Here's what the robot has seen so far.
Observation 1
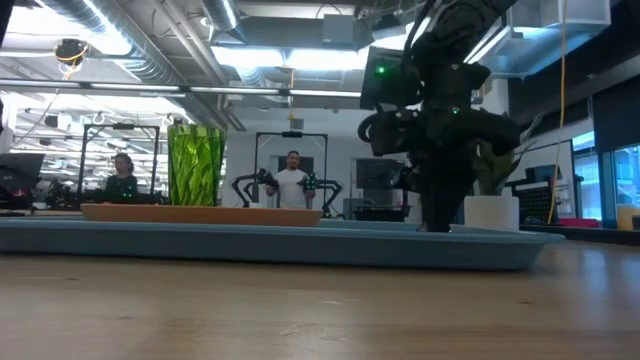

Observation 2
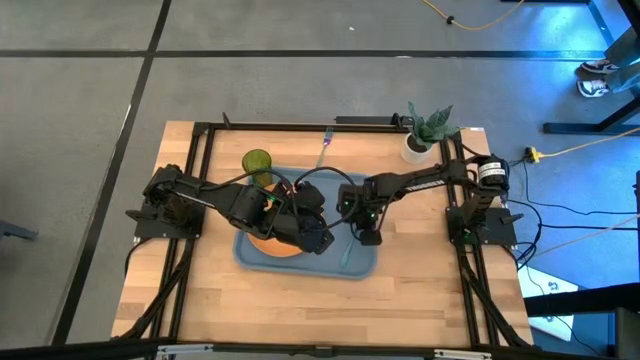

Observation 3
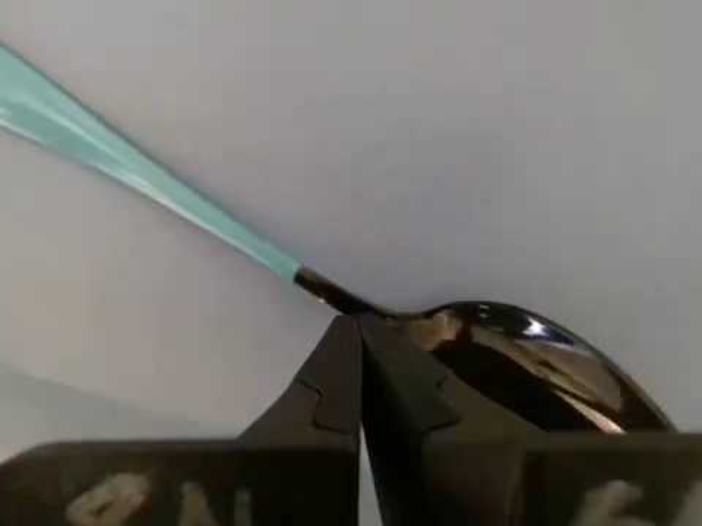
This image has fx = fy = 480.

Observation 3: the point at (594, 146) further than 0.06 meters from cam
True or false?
true
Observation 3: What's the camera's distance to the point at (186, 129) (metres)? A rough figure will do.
0.12 meters
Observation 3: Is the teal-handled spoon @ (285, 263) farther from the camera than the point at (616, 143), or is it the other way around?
the teal-handled spoon @ (285, 263)
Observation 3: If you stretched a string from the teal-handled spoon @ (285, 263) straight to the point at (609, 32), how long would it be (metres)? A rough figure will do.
0.09 meters
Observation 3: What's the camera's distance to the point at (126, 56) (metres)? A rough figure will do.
0.12 meters
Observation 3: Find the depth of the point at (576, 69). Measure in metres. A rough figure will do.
0.10 meters
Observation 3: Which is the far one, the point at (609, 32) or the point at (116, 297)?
the point at (116, 297)
